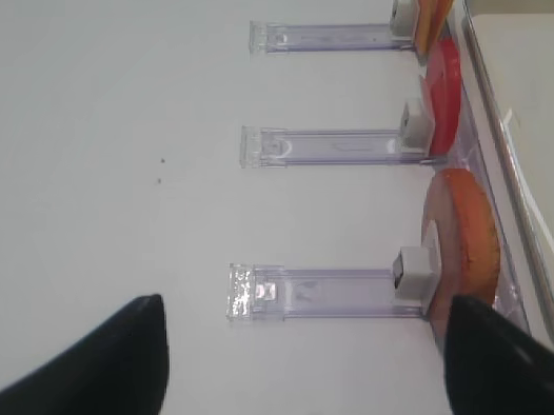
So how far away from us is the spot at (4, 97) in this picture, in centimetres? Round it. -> Roughly 46 cm.
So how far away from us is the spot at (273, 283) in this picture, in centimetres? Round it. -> Roughly 34 cm.
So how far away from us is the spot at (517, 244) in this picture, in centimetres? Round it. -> Roughly 35 cm.
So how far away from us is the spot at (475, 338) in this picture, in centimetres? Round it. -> Roughly 10 cm.
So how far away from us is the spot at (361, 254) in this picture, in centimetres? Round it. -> Roughly 35 cm.
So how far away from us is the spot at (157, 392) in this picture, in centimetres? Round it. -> Roughly 11 cm.
